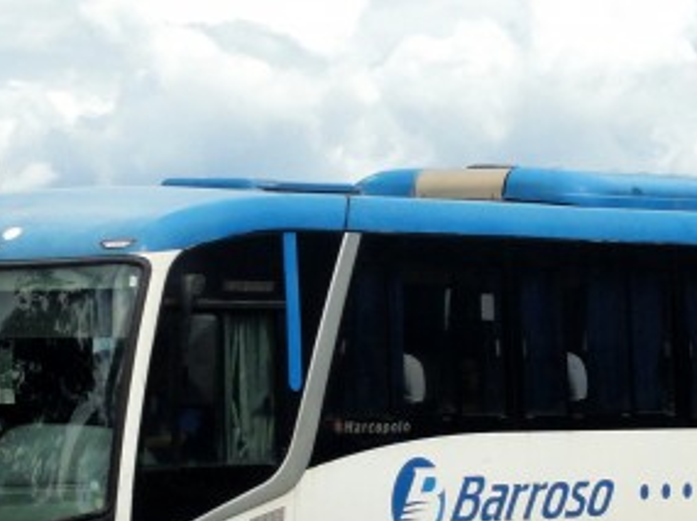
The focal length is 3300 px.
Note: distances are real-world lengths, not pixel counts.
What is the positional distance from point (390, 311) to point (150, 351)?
1892mm

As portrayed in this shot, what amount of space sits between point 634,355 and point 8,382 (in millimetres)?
4615

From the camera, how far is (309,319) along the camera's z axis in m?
18.0

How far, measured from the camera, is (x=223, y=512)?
57.3 feet

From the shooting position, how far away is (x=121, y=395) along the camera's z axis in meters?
17.0

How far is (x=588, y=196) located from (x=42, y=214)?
13.3ft

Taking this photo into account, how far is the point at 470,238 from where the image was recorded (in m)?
19.2

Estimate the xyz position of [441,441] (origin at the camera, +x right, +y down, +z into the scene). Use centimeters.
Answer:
(53, 103, 1882)

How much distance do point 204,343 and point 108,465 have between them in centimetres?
92

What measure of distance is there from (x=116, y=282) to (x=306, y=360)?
4.06ft

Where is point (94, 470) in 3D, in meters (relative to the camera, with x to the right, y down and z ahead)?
(-1.30, 1.08, 16.95)

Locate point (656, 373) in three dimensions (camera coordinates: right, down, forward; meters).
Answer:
(1.90, 0.69, 20.36)

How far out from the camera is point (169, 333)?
17307mm

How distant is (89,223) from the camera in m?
17.6

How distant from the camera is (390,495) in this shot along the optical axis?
18449mm

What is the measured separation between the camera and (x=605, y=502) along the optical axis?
19918 millimetres

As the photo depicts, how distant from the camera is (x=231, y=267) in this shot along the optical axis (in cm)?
1769

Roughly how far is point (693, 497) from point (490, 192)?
229cm
